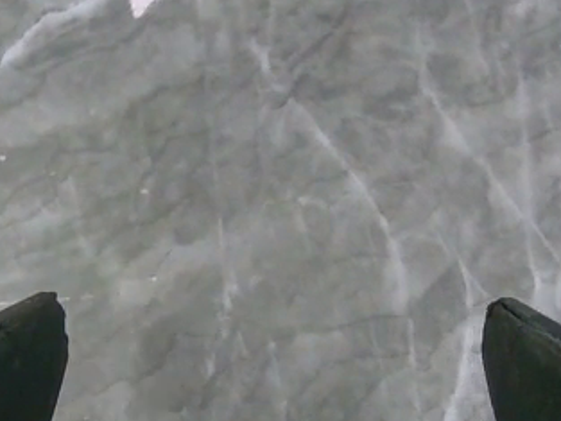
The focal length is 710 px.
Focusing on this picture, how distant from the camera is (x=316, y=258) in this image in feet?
0.62

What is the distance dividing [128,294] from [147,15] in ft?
0.25

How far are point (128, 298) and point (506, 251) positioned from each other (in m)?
0.10

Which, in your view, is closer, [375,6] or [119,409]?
[119,409]

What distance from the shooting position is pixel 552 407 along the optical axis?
0.356 feet

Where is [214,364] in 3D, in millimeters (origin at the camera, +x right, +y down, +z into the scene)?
(-17, 40, 182)

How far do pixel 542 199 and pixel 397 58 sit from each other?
5.8cm

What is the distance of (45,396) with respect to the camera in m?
0.14

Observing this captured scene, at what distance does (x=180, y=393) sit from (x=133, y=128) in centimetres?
7.1

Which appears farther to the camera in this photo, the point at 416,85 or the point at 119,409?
the point at 416,85

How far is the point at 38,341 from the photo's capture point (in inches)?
5.31

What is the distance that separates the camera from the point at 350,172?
194 millimetres

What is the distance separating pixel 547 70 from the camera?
0.20 m

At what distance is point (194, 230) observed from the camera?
18.7 centimetres

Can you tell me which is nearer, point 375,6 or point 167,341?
point 167,341

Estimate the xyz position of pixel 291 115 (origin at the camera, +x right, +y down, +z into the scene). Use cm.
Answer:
(0.3, -2.6, 19.5)

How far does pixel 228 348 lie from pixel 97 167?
0.06 metres

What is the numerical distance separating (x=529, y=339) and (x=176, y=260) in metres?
0.10

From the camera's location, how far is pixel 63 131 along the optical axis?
0.619ft

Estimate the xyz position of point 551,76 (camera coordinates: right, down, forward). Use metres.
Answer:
(0.079, -0.039, 0.205)

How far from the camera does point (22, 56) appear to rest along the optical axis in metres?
0.19
